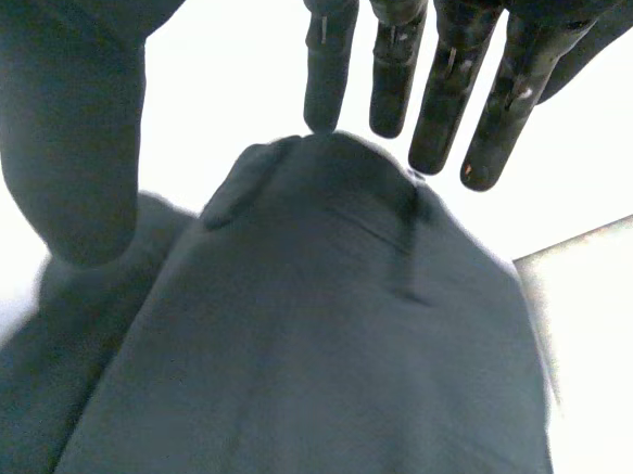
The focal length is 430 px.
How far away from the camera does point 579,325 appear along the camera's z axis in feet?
2.33

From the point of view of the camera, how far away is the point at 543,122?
66.3 cm

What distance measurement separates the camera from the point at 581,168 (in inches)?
27.99

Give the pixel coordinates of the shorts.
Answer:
(337,344)

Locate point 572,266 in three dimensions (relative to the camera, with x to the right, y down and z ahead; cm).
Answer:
(47.8, 5.5, 78.6)

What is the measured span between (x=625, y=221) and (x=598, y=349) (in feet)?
0.84

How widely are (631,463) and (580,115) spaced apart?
19.66 inches

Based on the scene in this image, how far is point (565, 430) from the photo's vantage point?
63.1 centimetres

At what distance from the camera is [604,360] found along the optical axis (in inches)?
25.71

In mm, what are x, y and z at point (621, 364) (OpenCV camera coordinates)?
(463, 194, 634)

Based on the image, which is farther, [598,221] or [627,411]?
[598,221]

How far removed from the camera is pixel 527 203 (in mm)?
771

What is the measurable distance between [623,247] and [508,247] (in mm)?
191

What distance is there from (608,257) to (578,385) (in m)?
0.24

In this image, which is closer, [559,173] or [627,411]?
[627,411]

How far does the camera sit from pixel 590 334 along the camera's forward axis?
0.69m

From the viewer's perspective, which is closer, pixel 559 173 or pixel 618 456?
pixel 618 456

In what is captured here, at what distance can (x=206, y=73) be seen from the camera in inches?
25.49
